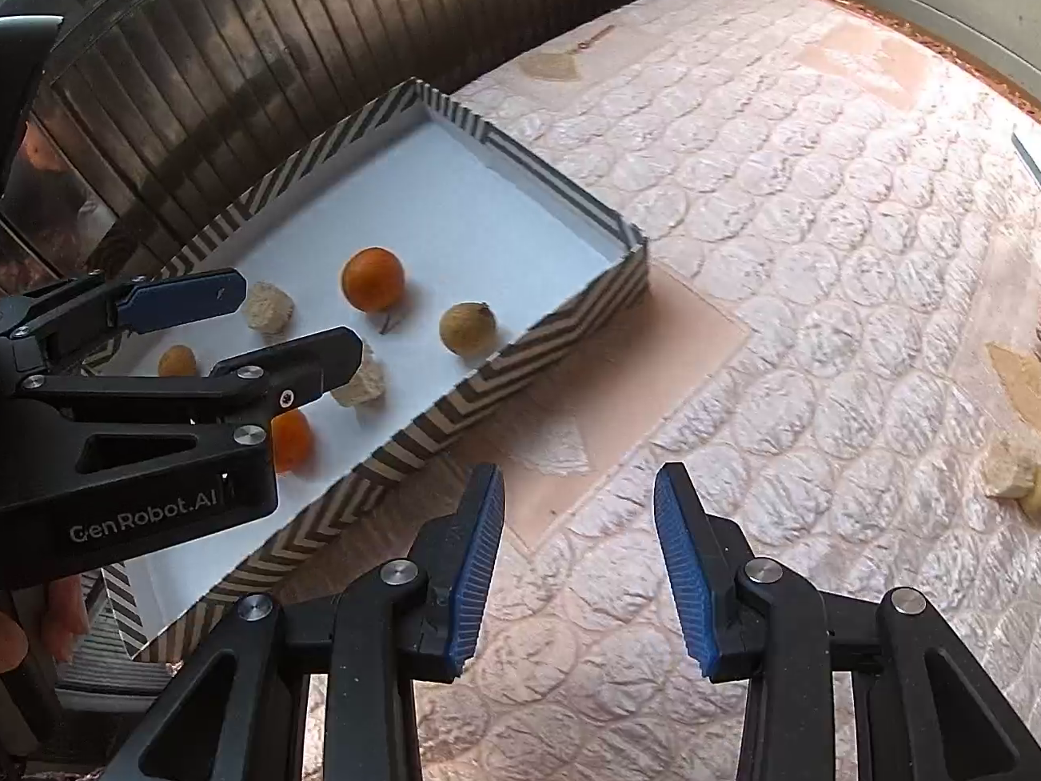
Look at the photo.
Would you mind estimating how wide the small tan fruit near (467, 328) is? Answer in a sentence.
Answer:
From the image, the width of the small tan fruit near (467, 328) is estimated at 2.5 cm.
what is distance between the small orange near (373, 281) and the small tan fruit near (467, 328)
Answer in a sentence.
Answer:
The 3D distance between the small orange near (373, 281) and the small tan fruit near (467, 328) comes to 5.7 cm.
